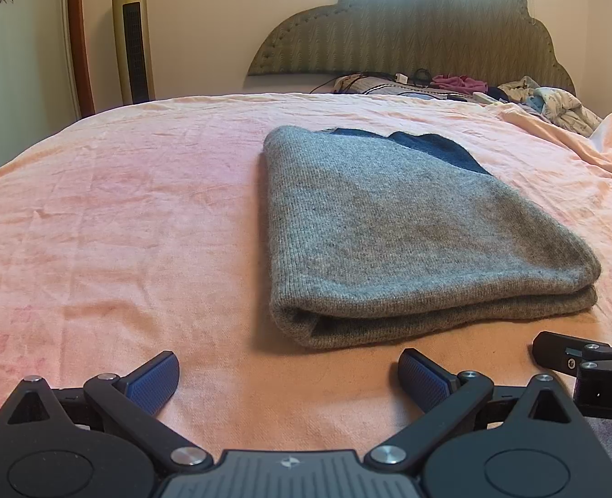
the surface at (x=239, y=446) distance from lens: 4.2 in.
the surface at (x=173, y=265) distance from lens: 7.4 in.
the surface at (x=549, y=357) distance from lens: 4.9 in.
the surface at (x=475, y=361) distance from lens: 5.6 in.
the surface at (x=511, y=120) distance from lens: 24.4 in.
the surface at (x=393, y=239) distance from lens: 7.1 in.
